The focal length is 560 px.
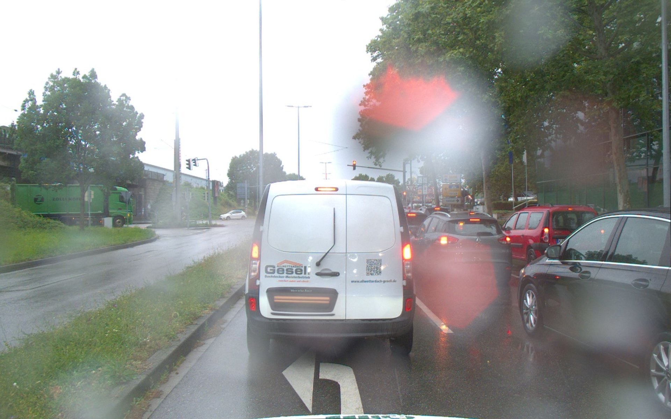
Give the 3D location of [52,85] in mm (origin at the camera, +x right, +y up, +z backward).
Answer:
(-16104, 6447, -31506)

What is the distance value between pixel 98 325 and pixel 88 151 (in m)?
30.1

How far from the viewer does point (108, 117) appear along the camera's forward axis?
3181 centimetres

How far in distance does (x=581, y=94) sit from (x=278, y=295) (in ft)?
50.6

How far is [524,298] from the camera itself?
7.31m

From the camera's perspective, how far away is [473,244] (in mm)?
11389

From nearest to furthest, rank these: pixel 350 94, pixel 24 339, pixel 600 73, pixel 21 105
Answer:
pixel 350 94, pixel 24 339, pixel 600 73, pixel 21 105

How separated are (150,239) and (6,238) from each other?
7549 millimetres

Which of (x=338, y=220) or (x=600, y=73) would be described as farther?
(x=600, y=73)

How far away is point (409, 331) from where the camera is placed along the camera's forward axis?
17.9 feet

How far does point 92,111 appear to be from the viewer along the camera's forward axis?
30.3 metres

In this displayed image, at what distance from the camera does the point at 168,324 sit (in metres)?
6.27

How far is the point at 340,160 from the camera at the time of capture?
5538mm

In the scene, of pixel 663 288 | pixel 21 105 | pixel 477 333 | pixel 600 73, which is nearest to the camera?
pixel 663 288

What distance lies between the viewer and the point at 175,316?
22.9 feet

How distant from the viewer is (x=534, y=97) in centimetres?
2392

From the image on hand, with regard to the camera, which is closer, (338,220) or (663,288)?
(663,288)

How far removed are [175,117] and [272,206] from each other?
4975 centimetres

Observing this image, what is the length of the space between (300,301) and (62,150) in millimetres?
33148

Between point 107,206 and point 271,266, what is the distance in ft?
170

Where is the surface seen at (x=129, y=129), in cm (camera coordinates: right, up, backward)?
(-1180, 405, -3143)

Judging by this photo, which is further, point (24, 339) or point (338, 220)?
point (24, 339)

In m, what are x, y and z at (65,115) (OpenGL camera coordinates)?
(-14.67, 4.61, -30.09)
